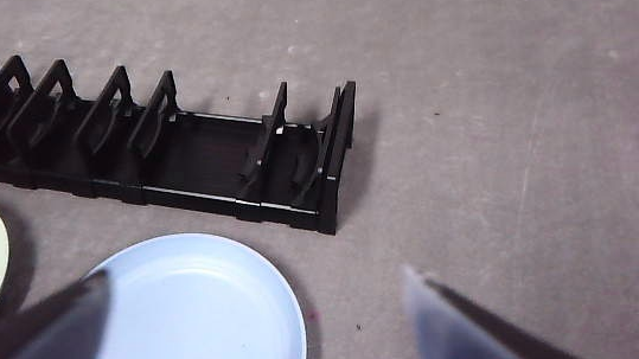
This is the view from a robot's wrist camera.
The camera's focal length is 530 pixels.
> If the end effector travels 76 centimetres straight along where it's pointed, does it stop short of the rack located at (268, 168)? (Y/N)
N
